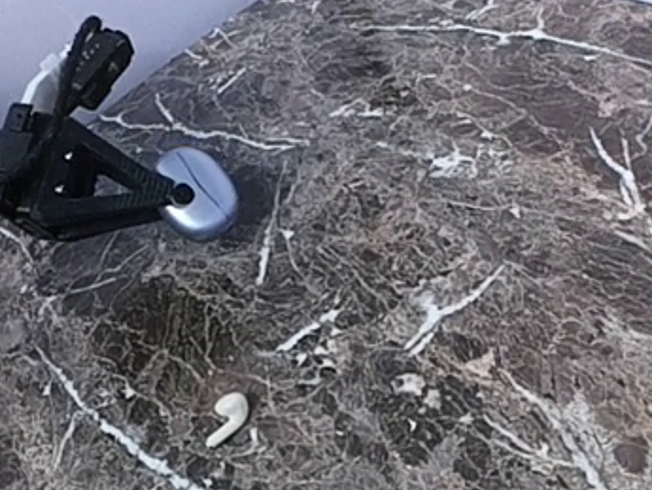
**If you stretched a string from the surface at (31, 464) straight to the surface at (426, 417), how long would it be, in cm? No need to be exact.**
24 centimetres

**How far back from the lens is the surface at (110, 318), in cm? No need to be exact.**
42 centimetres

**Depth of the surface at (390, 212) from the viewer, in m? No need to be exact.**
0.39 metres

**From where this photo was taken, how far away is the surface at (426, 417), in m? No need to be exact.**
0.29 metres

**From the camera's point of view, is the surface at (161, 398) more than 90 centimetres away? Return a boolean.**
false

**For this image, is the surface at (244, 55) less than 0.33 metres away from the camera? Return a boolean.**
false

